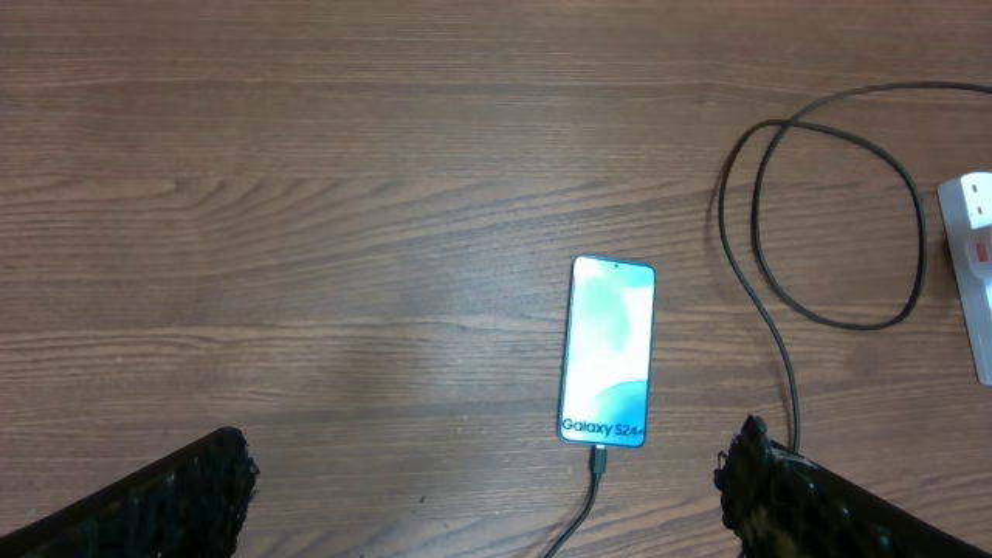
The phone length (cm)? Roughly 15.9 cm
